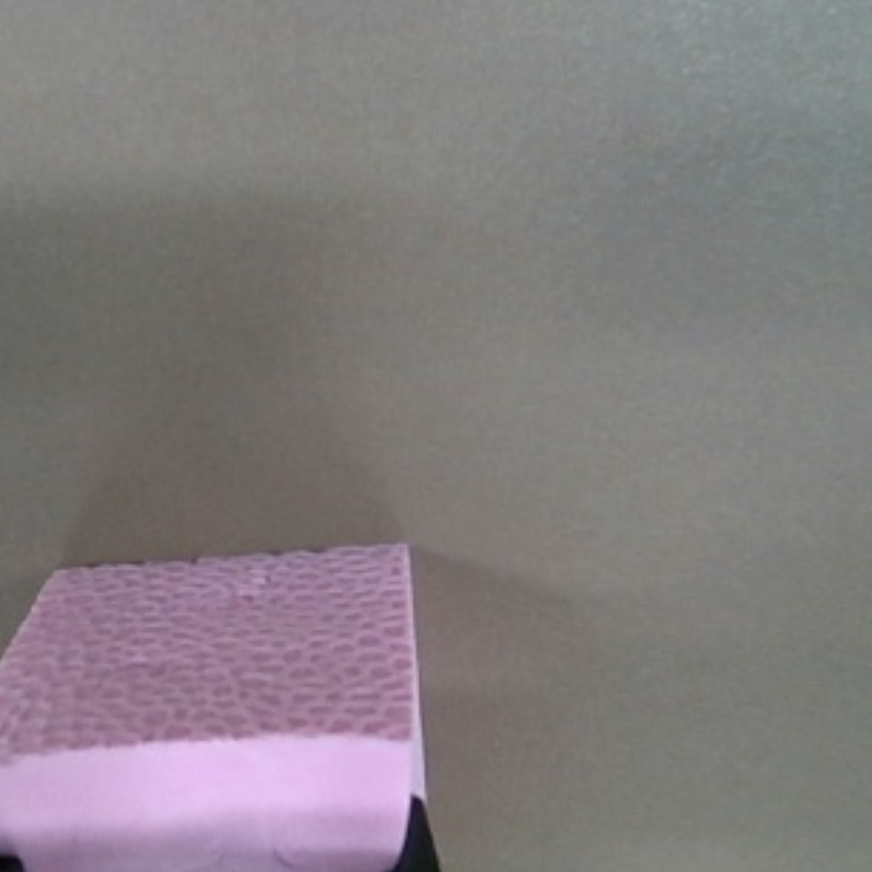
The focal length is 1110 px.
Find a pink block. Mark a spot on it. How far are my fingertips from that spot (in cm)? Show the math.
Where the fingertips would meet: at (210, 850), depth ≈ 16.4 cm
Pink block: at (192, 756), depth ≈ 12.9 cm
Forward = object depth − fingertip depth = 12.9 − 16.4 = -3.5 cm
Right of the fingertips ≈ 0.0 cm
Down from the fingertips ≈ -2.4 cm
Straight-line distance = √(forward² + right² + down²) = √((-3.5)² + 0.0² + (-2.4)²) = 4.2 cm
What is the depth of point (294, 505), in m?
0.18
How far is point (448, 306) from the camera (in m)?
0.17
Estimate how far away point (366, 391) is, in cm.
17.5
